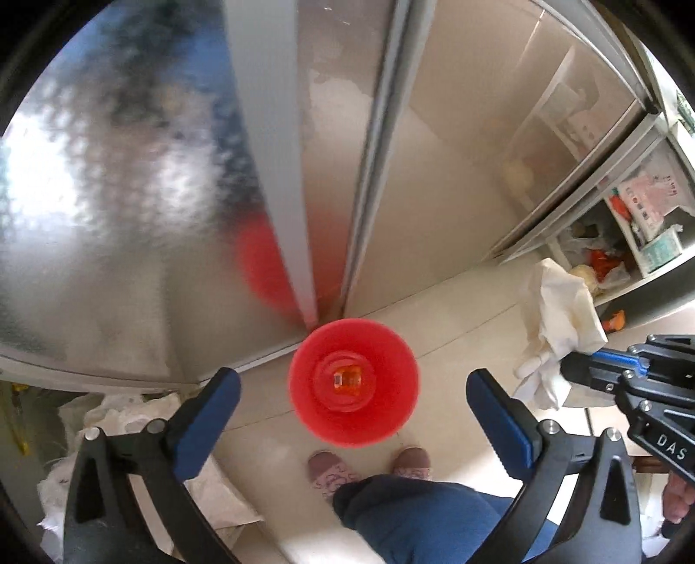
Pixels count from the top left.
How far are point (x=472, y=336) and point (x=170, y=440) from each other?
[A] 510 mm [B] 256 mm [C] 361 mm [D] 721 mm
[D] 721 mm
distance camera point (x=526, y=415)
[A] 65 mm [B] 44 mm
[A] 65 mm
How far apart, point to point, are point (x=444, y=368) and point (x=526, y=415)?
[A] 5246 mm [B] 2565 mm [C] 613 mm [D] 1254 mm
[C] 613 mm
